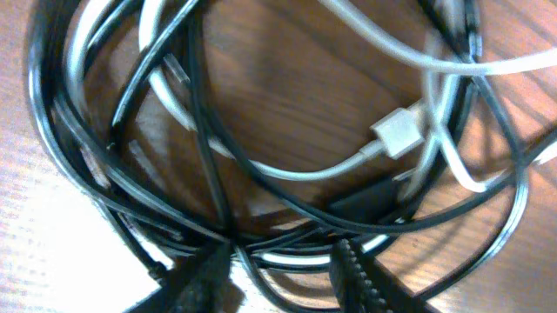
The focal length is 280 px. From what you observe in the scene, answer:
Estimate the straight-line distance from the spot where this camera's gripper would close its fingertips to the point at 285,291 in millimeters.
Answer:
28

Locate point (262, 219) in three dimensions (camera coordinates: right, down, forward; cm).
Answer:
(-0.7, 2.3, 10.4)

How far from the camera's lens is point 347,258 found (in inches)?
3.36

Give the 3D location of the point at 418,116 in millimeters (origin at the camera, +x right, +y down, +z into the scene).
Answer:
(50, -15, 103)

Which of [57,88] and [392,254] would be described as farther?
[392,254]

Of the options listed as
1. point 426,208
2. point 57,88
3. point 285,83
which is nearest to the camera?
point 57,88

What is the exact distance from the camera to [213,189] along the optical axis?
0.310ft

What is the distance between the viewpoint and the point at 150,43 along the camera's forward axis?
0.263ft

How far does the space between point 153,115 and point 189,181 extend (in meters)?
0.024

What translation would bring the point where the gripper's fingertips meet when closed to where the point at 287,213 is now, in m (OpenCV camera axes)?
(0.004, -0.013, 0.010)

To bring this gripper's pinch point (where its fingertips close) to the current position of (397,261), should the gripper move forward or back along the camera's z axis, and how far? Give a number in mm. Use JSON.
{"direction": "forward", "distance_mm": 27}

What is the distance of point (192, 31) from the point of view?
0.083 m

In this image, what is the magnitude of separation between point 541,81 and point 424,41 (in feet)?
0.195

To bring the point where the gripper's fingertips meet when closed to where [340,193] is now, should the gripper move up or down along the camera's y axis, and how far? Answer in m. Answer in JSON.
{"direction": "up", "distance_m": 0.020}

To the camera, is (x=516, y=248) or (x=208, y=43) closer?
(x=208, y=43)

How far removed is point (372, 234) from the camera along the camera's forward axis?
0.341ft

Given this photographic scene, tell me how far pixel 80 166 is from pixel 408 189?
0.363 feet

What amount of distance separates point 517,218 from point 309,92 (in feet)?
0.385

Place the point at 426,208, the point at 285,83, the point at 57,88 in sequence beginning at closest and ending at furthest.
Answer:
the point at 57,88 → the point at 285,83 → the point at 426,208

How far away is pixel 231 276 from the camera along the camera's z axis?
0.349 ft

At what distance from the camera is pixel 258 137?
0.318ft

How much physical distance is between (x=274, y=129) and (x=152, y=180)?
4.4cm

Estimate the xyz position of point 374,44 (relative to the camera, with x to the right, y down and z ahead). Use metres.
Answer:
(0.033, -0.039, 0.098)

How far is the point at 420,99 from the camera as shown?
0.107 metres

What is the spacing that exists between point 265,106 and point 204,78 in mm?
22

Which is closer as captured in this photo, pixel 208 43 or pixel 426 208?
pixel 208 43

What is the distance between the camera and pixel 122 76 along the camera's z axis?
84 mm
